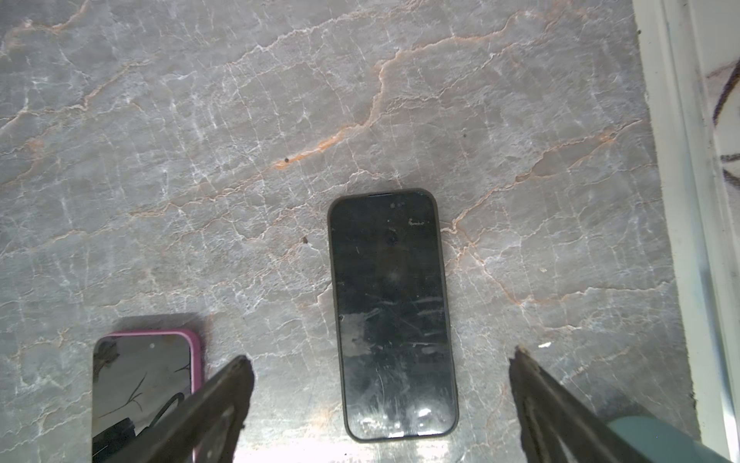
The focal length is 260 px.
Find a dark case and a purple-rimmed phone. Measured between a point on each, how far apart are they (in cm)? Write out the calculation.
Dark case: at (392, 317), depth ≈ 17.2 cm
Purple-rimmed phone: at (143, 381), depth ≈ 17.3 cm
Difference in the image plane ≈ 17.0 cm
Depth difference = 17.3 - 17.2 = 0.1 cm
Straight-line distance = √(difference in the image plane² + depth difference²) = √(17.0² + 0.1²) = 17.0 cm
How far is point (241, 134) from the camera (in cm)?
19.3
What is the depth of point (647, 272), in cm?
17.7
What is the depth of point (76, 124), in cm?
19.8
